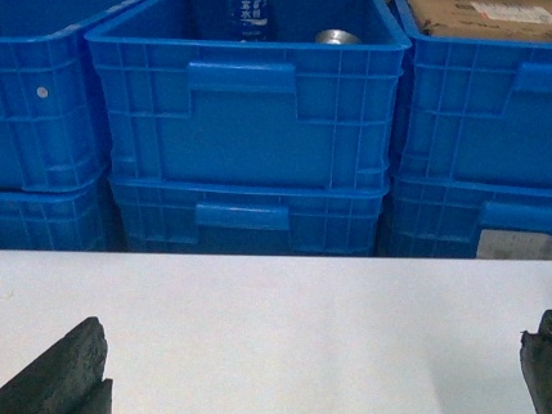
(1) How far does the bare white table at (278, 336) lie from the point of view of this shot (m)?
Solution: 0.460 meters.
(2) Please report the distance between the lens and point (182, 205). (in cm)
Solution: 59.9 centimeters.
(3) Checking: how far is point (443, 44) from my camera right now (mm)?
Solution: 522 millimeters.
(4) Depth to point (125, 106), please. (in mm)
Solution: 543 millimeters.
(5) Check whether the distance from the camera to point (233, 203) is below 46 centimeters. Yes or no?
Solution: No.
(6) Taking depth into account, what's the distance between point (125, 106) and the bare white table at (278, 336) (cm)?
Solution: 28.3 centimeters.
